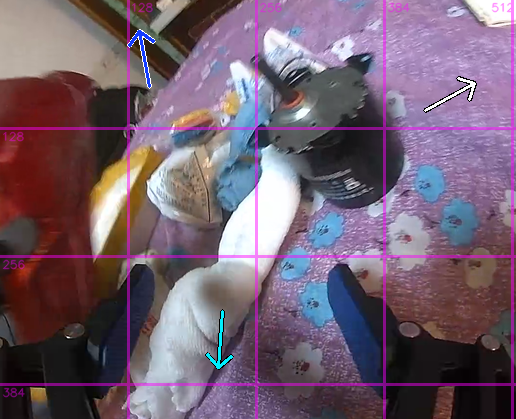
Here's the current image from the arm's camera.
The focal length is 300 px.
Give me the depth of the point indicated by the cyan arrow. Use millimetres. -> around 158 millimetres
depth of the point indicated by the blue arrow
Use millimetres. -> around 1455 millimetres
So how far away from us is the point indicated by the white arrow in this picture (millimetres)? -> around 131 millimetres
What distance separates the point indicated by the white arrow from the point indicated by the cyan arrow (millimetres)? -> around 223 millimetres
